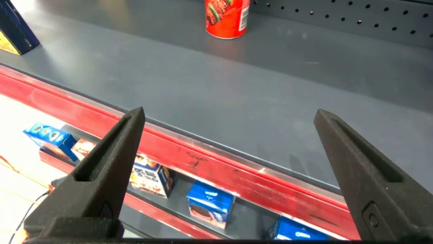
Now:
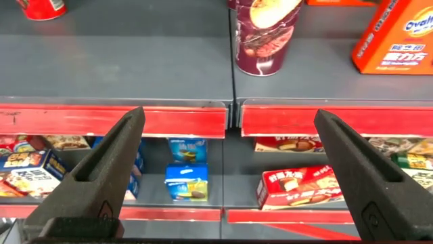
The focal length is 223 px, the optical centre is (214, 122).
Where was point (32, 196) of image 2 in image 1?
[131, 186]
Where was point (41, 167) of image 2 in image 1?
[156, 171]
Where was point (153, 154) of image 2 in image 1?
hidden
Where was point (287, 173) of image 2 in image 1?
out of view
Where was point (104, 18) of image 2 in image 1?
[286, 51]
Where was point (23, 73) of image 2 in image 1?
[214, 106]
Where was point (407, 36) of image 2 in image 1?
out of view
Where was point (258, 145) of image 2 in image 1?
hidden
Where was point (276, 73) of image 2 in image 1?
out of view
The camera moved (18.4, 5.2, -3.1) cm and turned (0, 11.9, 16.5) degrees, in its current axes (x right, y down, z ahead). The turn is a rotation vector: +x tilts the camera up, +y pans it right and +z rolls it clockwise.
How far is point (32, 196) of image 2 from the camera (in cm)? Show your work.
In image 1: (131, 186)
Lens distortion: small
Without the rotation = (131, 186) rotated by (0, -11.9, -16.5) degrees = (99, 222)
Shift in x = 99 - 32 = 67 px
Pixels from centre = 99 - 214 = -115 px
Depth = (focal length * move right - pixels from centre * move ahead) / shift = (223 * 18.4 - (-115) * (-3.1)) / 67 = (4103.2 - 356.5) / 67 = 3746.7 / 67 = 55.9 cm
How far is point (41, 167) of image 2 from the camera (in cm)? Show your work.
In image 1: (156, 171)
Lens distortion: small
Without the rotation = (156, 171) rotated by (0, -11.9, -16.5) degrees = (122, 197)
Shift in x = 122 - 41 = 81 px
Pixels from centre = 122 - 214 = -92 px
Depth = (focal length * move right - pixels from centre * move ahead) / shift = (223 * 18.4 - (-92) * (-3.1)) / 81 = (4103.2 - 285.2) / 81 = 3818 / 81 = 47.1 cm
